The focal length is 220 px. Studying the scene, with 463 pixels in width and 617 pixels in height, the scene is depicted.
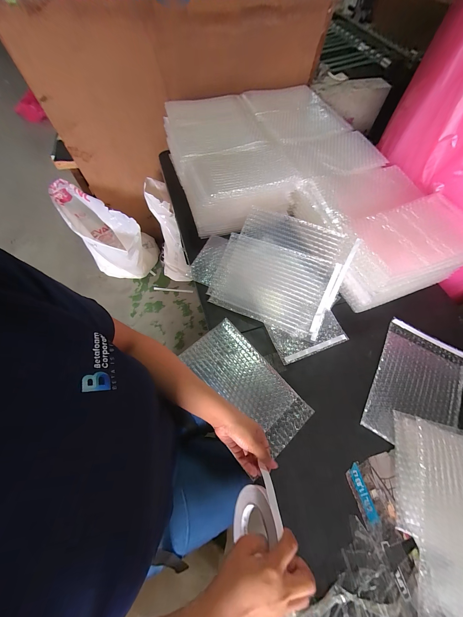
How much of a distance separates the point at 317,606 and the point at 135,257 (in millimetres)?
1287

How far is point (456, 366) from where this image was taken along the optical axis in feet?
1.78

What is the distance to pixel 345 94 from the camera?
3.118ft

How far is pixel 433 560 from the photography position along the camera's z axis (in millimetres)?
380

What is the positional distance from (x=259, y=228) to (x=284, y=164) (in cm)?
25.4

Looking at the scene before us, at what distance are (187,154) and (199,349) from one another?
23.26 inches

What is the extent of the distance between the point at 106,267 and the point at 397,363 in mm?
1463

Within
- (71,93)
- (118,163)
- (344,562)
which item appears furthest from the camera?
(118,163)

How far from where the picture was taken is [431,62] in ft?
2.01

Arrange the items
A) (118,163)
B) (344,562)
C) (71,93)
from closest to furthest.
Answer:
(344,562) < (71,93) < (118,163)

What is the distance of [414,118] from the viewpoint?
2.085 feet

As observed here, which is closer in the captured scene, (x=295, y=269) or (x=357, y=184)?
(x=295, y=269)

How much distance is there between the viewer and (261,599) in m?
0.26

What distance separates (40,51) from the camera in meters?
0.65

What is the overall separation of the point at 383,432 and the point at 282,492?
25.3 centimetres

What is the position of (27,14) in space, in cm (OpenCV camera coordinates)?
(-55.2, -79.5, 59.5)

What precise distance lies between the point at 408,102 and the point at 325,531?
1.14 meters

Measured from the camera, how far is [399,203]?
0.60m

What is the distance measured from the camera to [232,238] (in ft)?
2.00

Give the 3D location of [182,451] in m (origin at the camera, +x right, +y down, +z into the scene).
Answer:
(-0.105, 0.307, 0.473)

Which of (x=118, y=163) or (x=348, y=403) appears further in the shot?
(x=118, y=163)

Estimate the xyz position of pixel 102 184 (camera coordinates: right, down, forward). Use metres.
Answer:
(-0.652, -0.627, 1.115)

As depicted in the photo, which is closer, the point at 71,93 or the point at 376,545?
the point at 376,545
